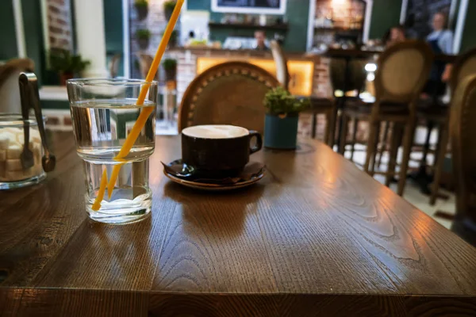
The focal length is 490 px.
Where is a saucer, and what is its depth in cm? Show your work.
Pixel: (211, 183)
Opposite edges: (165, 175), (262, 177)
Apparent span = √((262 − 165)² + (177 − 175)²) = 97 px
Actual span ≈ 14.4 cm
Depth = focal length × actual span / apparent span = 490 × 14.4 / 97 = 72.7 cm
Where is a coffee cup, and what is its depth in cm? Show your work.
Pixel: (218, 149)
Opposite edges: (182, 150), (261, 147)
Apparent span = √((261 − 182)² + (150 − 147)²) = 79 px
Actual span ≈ 12.1 cm
Depth = focal length × actual span / apparent span = 490 × 12.1 / 79 = 75.1 cm
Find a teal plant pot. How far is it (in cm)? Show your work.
Pixel: (281, 131)
Opposite edges: (264, 125), (297, 138)
Apparent span = √((297 − 264)² + (138 − 125)²) = 35 px
Actual span ≈ 7.4 cm
Depth = focal length × actual span / apparent span = 490 × 7.4 / 35 = 103.6 cm
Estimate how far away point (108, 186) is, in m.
0.625
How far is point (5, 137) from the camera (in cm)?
72.6
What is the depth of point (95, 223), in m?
0.617
